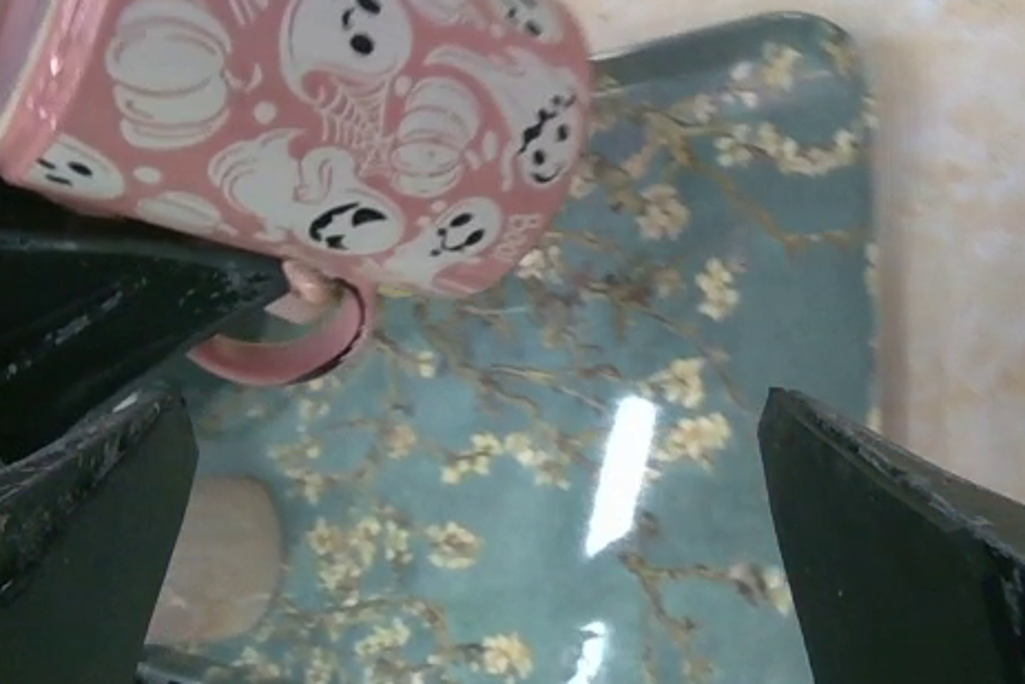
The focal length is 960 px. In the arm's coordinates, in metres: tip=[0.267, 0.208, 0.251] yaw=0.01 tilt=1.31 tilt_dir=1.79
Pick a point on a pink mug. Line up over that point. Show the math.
Pink mug: at (282, 83)
Where the gripper would land: (897, 538)
Gap right in the picture ≈ -0.040 m
Gap up in the picture ≈ 0.068 m
Picture right, in the arm's axes = (cos(yaw), sin(yaw)) = (cos(0.01), sin(0.01)) = (1.000, 0.010)
Picture up, in the arm's axes = (-sin(yaw), cos(yaw)) = (-0.010, 1.000)
Move = gap right * picture right + gap up * picture up = -0.040 * (1.000, 0.010) + 0.068 * (-0.010, 1.000) = (-0.041, 0.068) m
Goal = tip + move = (0.267, 0.208) + (-0.041, 0.068) = (0.226, 0.276) m
Length of the move = sqrt((-0.041)^2 + 0.068^2) = 0.079 m
Lined up before moving (within 0.02 m)? 0.079 >= 0.02, so no
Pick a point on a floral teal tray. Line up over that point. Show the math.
Floral teal tray: at (530, 620)
Where the gripper would land: (897, 538)
Gap right in the picture ≈ -0.153 m
Gap up in the picture ≈ -0.024 m
Picture right, in the arm's axes = (cos(yaw), sin(yaw)) = (cos(0.01), sin(0.01)) = (1.000, 0.010)
Picture up, in the arm's axes = (-sin(yaw), cos(yaw)) = (-0.010, 1.000)
Move = gap right * picture right + gap up * picture up = -0.153 * (1.000, 0.010) + (-0.024) * (-0.010, 1.000) = (-0.153, -0.026) m
Goal = tip + move = (0.267, 0.208) + (-0.153, -0.026) = (0.114, 0.182) m
Length of the move = sqrt((-0.153)^2 + (-0.026)^2) = 0.155 m
Lined up before moving (within 0.02 m)? 0.155 >= 0.02, so no
